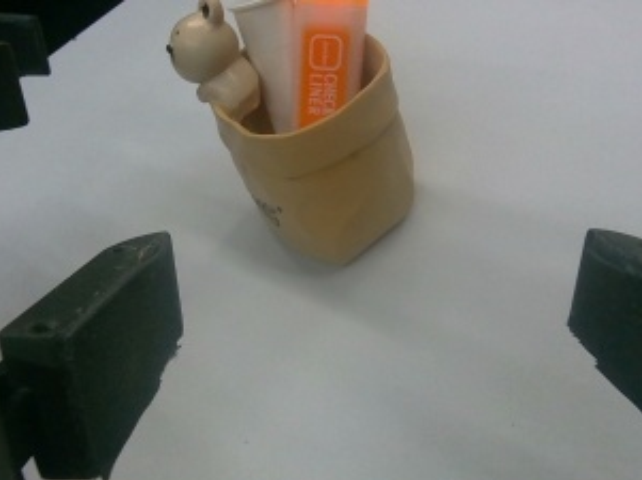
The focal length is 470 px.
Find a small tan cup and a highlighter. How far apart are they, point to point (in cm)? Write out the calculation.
Small tan cup: pixel (325, 173), depth ~ 16.8 cm
Highlighter: pixel (329, 45), depth ~ 16.7 cm
Gap across the image ~ 4.6 cm
Depth gap = 16.8 - 16.7 = 0.1 cm
Distance = sqrt(gap across the image**2 + depth gap**2) = sqrt(4.6**2 + 0.1**2) = 4.6 cm
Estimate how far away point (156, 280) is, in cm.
8.6
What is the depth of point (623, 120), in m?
0.223
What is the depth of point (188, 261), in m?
0.239
